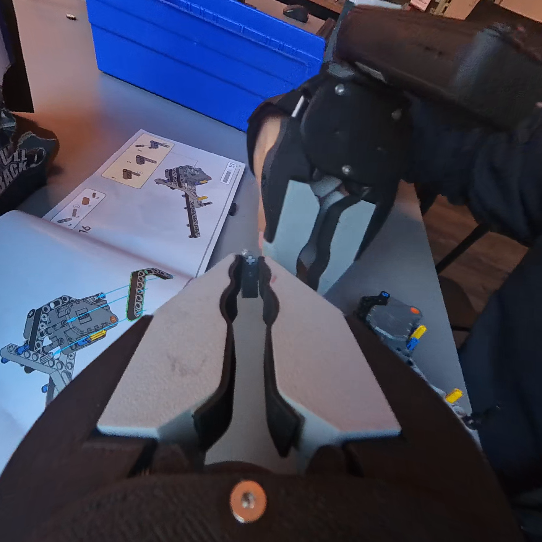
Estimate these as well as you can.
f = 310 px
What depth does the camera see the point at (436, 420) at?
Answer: approximately 67 mm
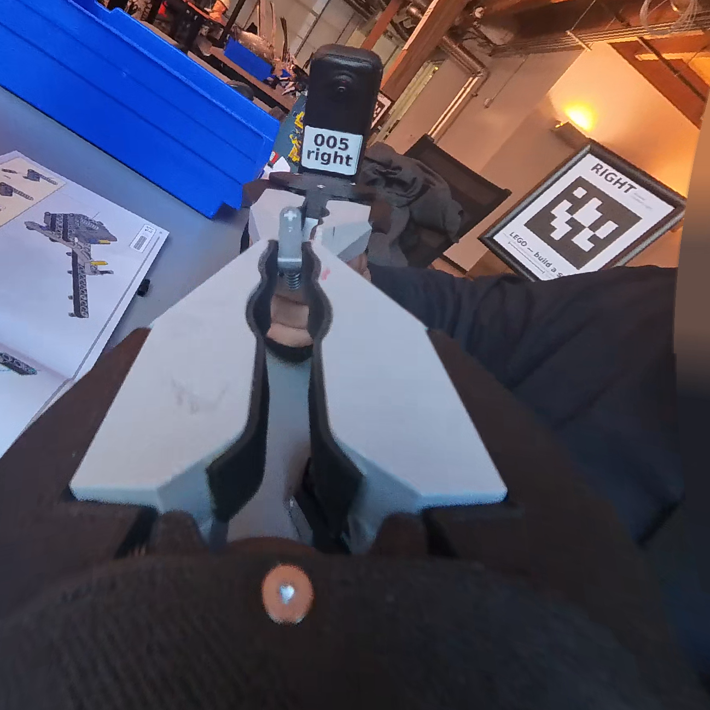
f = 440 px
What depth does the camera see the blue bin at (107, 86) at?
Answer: approximately 335 mm
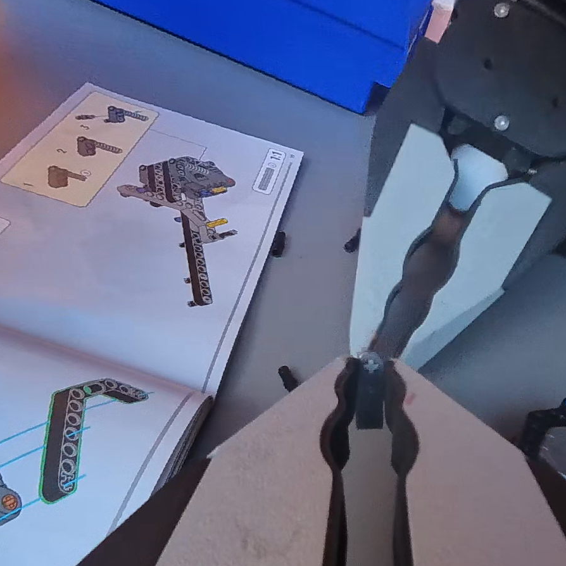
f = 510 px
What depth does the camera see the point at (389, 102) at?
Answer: approximately 222 mm
